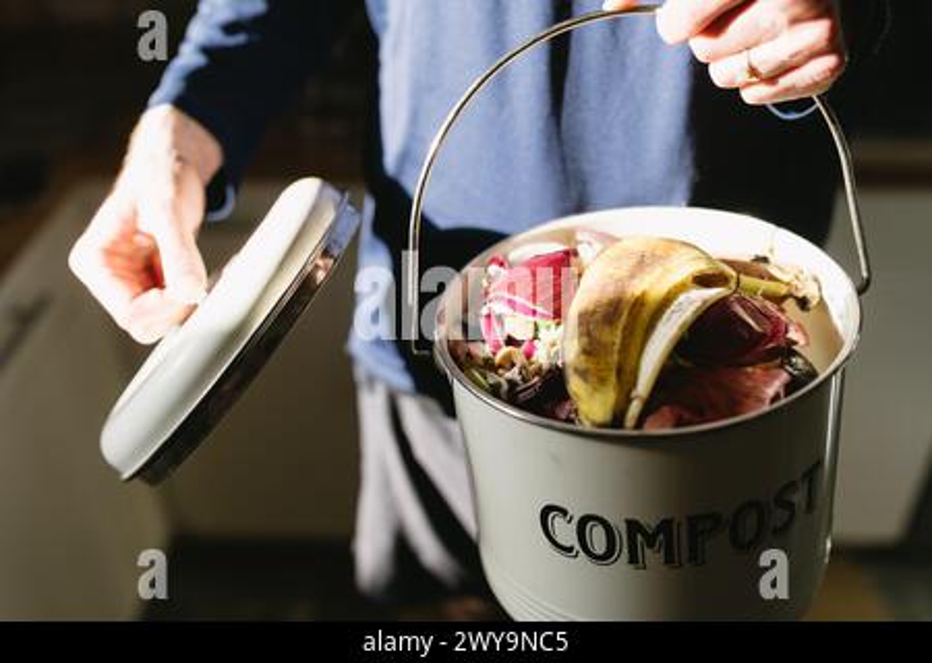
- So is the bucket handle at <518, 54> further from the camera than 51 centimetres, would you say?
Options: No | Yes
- Yes
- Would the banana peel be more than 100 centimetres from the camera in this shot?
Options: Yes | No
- No
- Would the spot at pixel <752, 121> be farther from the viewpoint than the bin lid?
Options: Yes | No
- Yes
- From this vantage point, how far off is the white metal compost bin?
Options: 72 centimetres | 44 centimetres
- 72 centimetres
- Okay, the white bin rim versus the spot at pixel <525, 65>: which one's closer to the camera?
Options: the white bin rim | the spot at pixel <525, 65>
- the white bin rim
